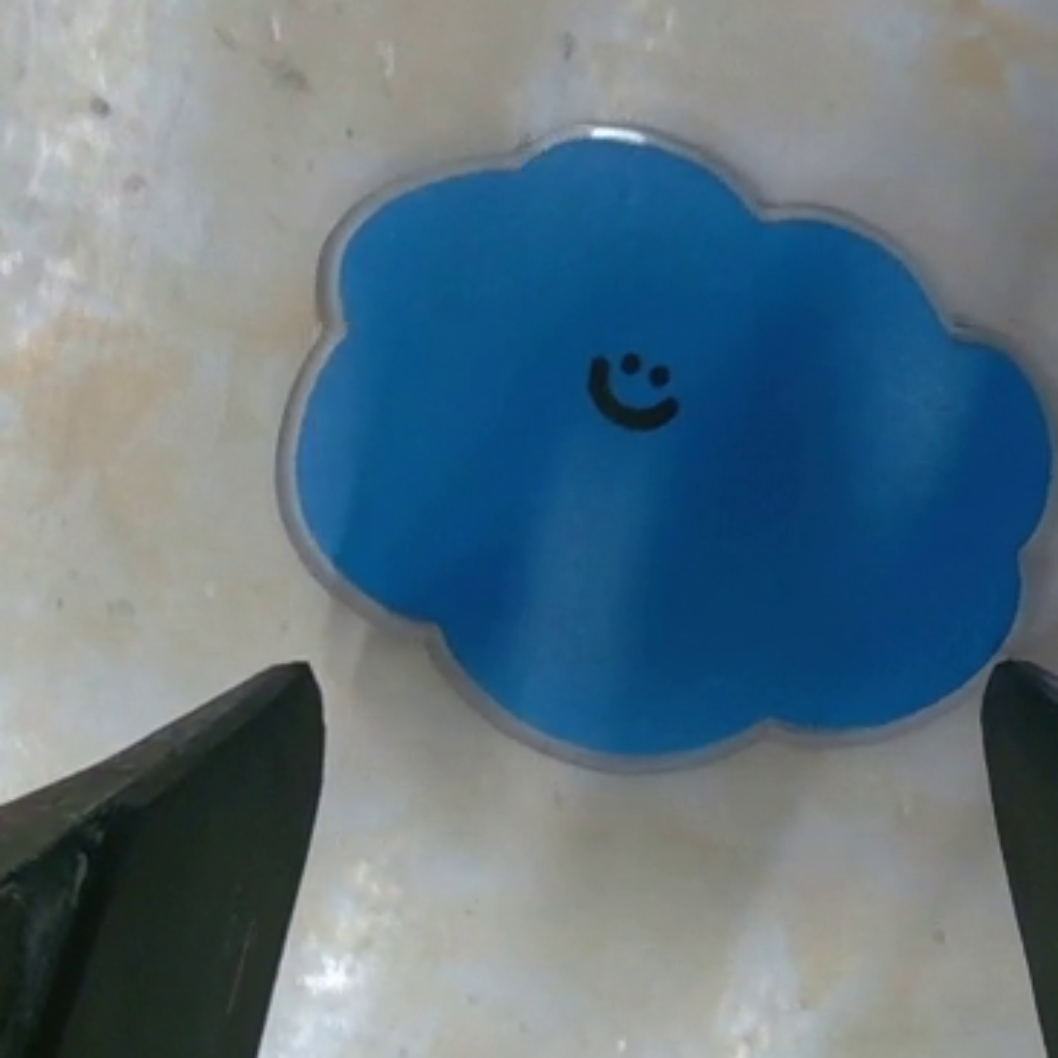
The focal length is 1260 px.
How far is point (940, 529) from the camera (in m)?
0.145
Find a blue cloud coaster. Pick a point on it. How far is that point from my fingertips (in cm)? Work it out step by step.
Where the fingertips would meet: pixel (651, 689), depth ≈ 14.9 cm
Blue cloud coaster: pixel (671, 465), depth ≈ 14.5 cm
Forward = object depth − fingertip depth = 14.5 − 14.9 = -0.4 cm
Right of the fingertips ≈ 0.2 cm
Down from the fingertips ≈ -2.6 cm
Straight-line distance = √(forward² + right² + down²) = √((-0.4)² + 0.2² + (-2.6)²) = 2.6 cm
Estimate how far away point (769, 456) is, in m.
0.144
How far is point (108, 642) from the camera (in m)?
0.160
